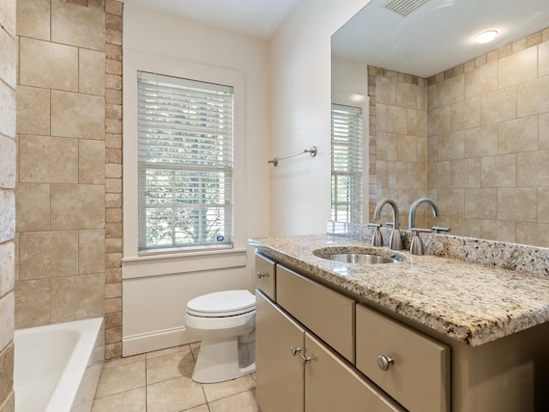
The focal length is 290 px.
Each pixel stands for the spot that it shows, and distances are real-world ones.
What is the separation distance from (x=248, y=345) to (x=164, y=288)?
2.60 ft

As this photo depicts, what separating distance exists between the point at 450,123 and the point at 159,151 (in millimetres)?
1975

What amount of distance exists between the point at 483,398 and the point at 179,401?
5.47 ft

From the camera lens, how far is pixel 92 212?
82.7 inches

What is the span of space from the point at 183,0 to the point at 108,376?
265cm

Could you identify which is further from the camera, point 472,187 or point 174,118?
point 174,118

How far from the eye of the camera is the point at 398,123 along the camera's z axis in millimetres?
1395

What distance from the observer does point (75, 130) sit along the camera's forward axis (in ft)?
6.70

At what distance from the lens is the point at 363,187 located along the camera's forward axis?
5.24ft

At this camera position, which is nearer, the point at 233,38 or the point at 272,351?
the point at 272,351

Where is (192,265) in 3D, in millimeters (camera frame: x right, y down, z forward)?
(-665, 486, 2391)

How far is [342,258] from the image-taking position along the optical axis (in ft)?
4.51

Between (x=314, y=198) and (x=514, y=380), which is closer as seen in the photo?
(x=514, y=380)

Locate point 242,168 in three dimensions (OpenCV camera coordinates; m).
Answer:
(-0.28, -0.33, 2.57)

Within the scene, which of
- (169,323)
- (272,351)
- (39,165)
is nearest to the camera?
(272,351)

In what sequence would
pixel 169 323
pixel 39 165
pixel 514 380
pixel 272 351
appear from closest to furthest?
pixel 514 380
pixel 272 351
pixel 39 165
pixel 169 323

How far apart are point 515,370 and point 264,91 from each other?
256cm

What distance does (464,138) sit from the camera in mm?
1119

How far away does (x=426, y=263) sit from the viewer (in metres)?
1.00

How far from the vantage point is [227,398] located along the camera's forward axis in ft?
5.62

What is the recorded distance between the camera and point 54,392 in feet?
4.15

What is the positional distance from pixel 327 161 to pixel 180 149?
4.04ft

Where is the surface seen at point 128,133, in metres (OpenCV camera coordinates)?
(-1.08, -0.54, 2.18)
